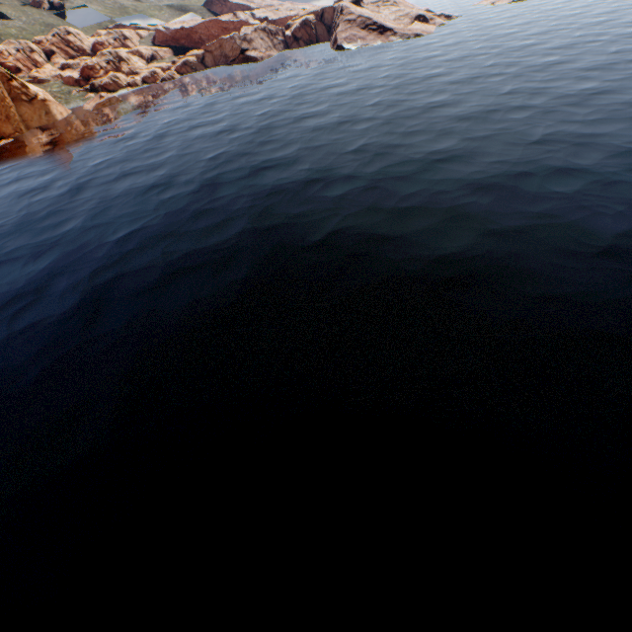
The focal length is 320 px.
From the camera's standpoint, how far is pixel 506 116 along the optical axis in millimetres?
40562

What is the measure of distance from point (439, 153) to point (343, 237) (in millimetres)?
18733

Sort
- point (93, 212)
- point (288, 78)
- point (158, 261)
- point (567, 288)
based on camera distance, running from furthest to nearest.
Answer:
point (288, 78) → point (93, 212) → point (158, 261) → point (567, 288)

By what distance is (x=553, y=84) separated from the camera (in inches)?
1860

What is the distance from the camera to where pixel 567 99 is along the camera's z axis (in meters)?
42.0

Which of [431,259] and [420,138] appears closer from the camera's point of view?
[431,259]

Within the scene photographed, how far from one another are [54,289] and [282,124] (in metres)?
41.1

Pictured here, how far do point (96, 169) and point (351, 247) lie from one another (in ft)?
147

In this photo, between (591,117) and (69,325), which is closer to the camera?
(69,325)

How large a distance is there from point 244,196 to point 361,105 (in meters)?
33.0

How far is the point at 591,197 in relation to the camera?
25.3 meters

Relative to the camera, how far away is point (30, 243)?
107 feet

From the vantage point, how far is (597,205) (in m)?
24.4

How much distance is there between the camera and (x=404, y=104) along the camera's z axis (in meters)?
50.0

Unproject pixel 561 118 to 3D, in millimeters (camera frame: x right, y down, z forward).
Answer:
(29267, -23614, 37688)

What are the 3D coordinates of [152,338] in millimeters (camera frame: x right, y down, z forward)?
(-10651, 1448, 20594)

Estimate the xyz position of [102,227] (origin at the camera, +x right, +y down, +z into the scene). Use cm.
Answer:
(-2233, -923, 3300)

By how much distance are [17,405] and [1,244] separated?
998 inches

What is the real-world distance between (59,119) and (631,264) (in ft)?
366

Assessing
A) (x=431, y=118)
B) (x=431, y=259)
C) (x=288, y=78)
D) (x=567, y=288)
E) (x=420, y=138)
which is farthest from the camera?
(x=288, y=78)

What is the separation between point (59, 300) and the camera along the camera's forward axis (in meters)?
24.8

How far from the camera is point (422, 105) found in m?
48.4
